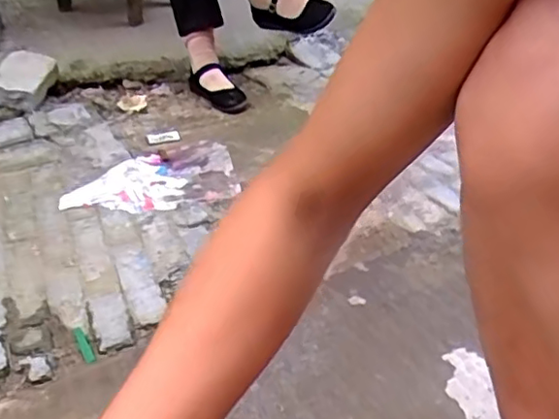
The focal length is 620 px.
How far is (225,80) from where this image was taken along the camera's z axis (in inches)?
64.29

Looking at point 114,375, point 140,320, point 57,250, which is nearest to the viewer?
point 114,375

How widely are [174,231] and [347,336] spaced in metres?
0.38

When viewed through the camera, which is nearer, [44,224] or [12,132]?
[44,224]

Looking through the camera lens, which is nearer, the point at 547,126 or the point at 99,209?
the point at 547,126

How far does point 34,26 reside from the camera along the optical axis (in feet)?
6.81

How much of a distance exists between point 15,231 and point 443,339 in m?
0.73

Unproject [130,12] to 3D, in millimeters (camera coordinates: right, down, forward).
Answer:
(-506, -671, 2112)

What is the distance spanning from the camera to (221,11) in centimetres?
170.2

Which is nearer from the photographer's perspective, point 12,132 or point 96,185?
point 96,185

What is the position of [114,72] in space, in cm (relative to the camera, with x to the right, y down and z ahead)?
(-46.3, -38.4, 174.1)

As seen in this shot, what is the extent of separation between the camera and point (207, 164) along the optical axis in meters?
1.29

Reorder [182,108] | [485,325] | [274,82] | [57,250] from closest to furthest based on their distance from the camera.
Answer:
[485,325] → [57,250] → [182,108] → [274,82]

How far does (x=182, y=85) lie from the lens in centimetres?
174.0

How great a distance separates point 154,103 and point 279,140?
1.359 ft

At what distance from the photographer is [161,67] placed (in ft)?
5.86

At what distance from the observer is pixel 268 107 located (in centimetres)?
157.5

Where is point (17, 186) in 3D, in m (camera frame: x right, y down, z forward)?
(-0.517, -0.045, 1.231)

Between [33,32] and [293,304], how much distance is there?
1.98m

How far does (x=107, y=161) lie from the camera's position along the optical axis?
1.28 m

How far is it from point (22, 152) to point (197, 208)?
19.42 inches

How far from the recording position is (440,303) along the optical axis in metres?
0.83

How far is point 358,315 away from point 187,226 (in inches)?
14.36
